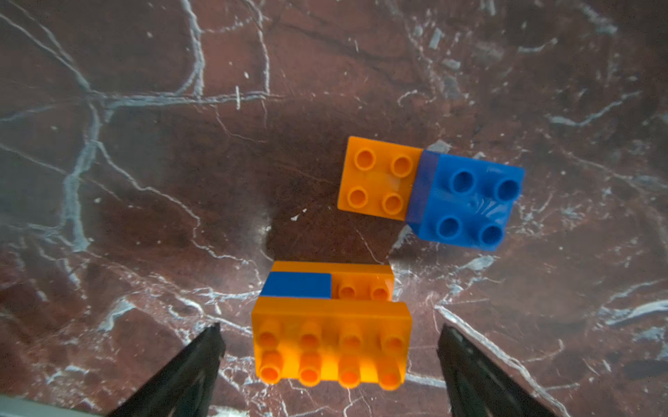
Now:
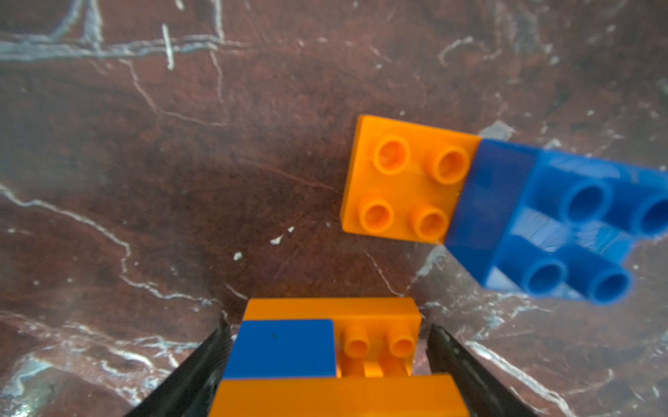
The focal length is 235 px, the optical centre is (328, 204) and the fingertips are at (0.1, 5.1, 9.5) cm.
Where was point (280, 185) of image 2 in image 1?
[298, 180]
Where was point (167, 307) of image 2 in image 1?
[218, 265]
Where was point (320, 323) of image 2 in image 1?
[322, 275]
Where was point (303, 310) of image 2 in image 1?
[311, 267]
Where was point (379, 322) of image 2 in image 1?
[364, 277]
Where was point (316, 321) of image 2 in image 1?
[320, 274]
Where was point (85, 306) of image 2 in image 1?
[165, 261]
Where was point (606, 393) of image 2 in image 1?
[562, 363]
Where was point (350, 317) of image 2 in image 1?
[343, 273]
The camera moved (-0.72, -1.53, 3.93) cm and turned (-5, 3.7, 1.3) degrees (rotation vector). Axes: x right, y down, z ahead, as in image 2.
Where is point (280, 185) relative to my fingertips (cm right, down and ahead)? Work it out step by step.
Match in image 1: (298, 180)
Lens distortion: small
Without the rotation = (298, 180) rotated by (5, -3.7, -1.3) degrees = (281, 160)
Disparity in y = 160 − 185 = -25 px
Pixels from centre = 160 − 204 = -44 px
Depth = (focal length × move down − pixels from centre × move ahead) / disparity = (235 × (-1.53) − (-44) × 3.93) / (-25) = (-359.55 − (-172.92)) / (-25) = -186.63 / (-25) = 7.5 cm
Right of the camera = (x − centre x) × depth / focal length = (280 − 328) × 7.5 / 235 = -1.5 cm
Down from the camera = (y − centre y) × depth / focal length = (185 − 204) × 7.5 / 235 = -0.6 cm
From the fingertips = (right, down, depth) − fingertips = (-1.5, -0.6, 7.5) − (0.1, 5.1, 9.5) = (-1.6, -5.7, -2.0) cm
If I closed now, would that point be between the fingertips? no
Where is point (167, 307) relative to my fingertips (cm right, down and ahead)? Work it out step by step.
Match in image 1: (218, 265)
Lens distortion: small
Without the rotation = (218, 265) rotated by (5, -3.7, -1.3) degrees = (202, 248)
Disparity in y = 248 − 307 = -59 px
Pixels from centre = 248 − 204 = 44 px
Depth = (focal length × move down − pixels from centre × move ahead) / disparity = (235 × (-1.53) − 44 × 3.93) / (-59) = (-359.55 − 172.92) / (-59) = -532.47 / (-59) = 9.0 cm
Right of the camera ≈ -6.2 cm
Down from the camera ≈ 3.7 cm
From the fingertips = (right, down, depth) − fingertips = (-6.2, 3.7, 9.0) − (0.1, 5.1, 9.5) = (-6.3, -1.4, -0.5) cm
If I closed now, would that point be between the fingertips? no
